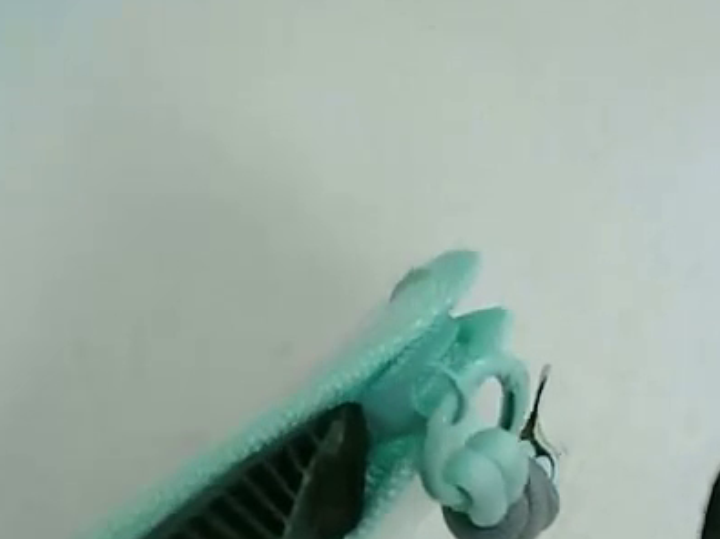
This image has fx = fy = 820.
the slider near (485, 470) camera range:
0.128 m.
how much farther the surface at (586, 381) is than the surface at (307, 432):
0.155 m.
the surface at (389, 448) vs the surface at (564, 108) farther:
The surface at (564, 108).
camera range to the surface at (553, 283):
0.286 m.
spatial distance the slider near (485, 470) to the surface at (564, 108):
0.197 m.
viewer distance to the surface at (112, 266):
0.314 m.
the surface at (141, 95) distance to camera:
0.323 m.
